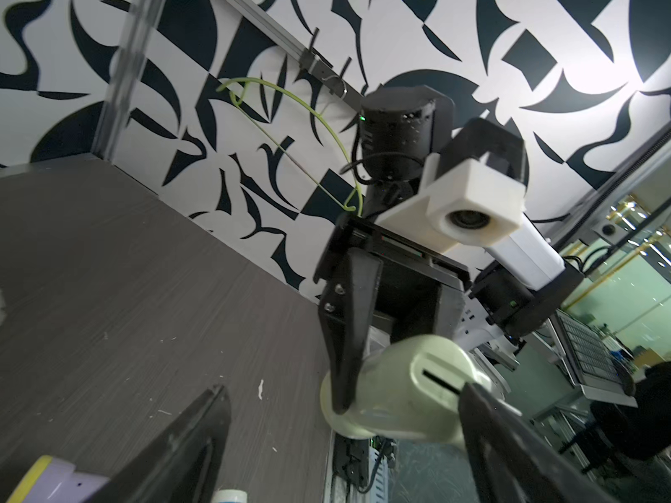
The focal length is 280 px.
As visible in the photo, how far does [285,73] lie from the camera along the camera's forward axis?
613 mm

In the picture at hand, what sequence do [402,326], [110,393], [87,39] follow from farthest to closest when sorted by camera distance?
[87,39] > [110,393] > [402,326]

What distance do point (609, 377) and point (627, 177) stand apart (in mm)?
444

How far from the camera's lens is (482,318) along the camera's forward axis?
17.17 inches

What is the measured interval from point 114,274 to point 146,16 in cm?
49.7

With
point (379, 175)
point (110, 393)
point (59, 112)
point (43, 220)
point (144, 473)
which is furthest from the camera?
point (59, 112)

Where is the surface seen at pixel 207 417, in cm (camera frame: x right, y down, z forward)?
(-3.6, 4.4, 8.2)

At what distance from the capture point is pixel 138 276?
51.9 centimetres

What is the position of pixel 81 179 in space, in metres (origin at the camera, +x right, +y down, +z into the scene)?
(-0.532, -0.142, 0.593)

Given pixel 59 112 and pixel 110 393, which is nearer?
pixel 110 393

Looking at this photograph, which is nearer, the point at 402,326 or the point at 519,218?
the point at 519,218

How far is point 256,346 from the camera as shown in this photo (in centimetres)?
57.1

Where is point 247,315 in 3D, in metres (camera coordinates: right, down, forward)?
(-0.188, 0.127, 0.613)

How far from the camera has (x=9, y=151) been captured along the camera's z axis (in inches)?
20.50

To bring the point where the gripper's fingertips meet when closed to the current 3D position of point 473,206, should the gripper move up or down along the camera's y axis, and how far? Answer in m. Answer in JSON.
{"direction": "up", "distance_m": 0.065}

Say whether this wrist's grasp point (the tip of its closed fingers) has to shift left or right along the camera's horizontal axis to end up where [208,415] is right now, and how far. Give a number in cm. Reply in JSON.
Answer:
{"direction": "left", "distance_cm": 3.8}

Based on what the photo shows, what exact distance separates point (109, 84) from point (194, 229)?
0.344 metres

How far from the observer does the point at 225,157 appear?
70.6cm

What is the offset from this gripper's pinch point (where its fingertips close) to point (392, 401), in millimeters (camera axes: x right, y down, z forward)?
(20, 7, 13)

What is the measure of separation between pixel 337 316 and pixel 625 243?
659 mm

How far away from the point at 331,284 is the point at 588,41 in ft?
2.430

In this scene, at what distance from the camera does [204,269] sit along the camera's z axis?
2.066 feet

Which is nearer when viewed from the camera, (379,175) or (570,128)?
(379,175)

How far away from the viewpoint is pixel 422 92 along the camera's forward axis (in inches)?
8.12

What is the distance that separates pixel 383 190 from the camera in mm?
229

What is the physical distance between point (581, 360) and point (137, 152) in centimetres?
112.9

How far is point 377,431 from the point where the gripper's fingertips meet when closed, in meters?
0.048
